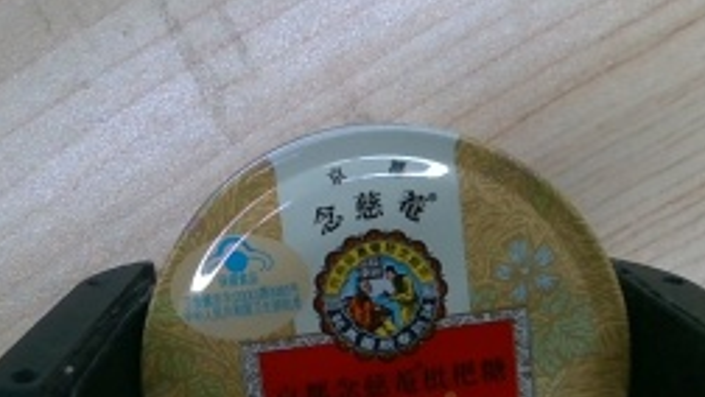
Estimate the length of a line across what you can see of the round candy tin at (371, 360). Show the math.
True size ~ 6.1 cm
Opposite edges: (144, 360), (628, 360)
Size in the image = 628 - 144 = 484 px
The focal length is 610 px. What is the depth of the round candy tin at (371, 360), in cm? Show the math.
Distance from the camera = focal length * true size / size in the image = 610 * 6.1 / 484 = 7.7 cm
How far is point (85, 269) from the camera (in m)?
0.108
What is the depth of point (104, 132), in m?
0.106
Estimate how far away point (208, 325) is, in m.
0.083
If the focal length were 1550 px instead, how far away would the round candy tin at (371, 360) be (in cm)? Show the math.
Distance from the camera = focal length * true size / size in the image = 1550 * 6.1 / 484 = 19.5 cm
